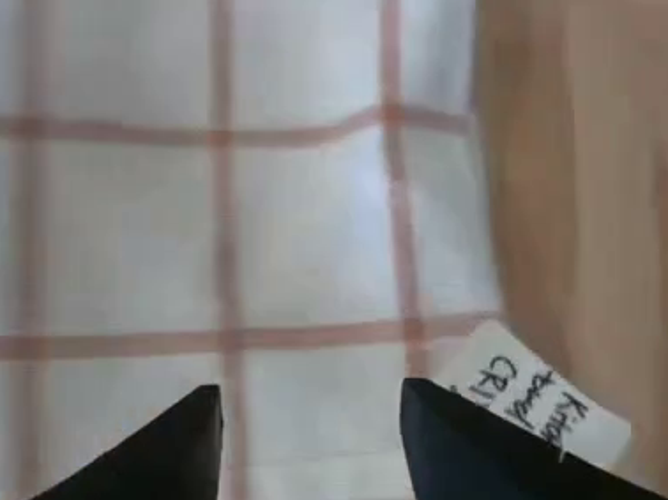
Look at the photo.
> from the fingertips, is the white tag under 2 inches away
Yes or no?
no
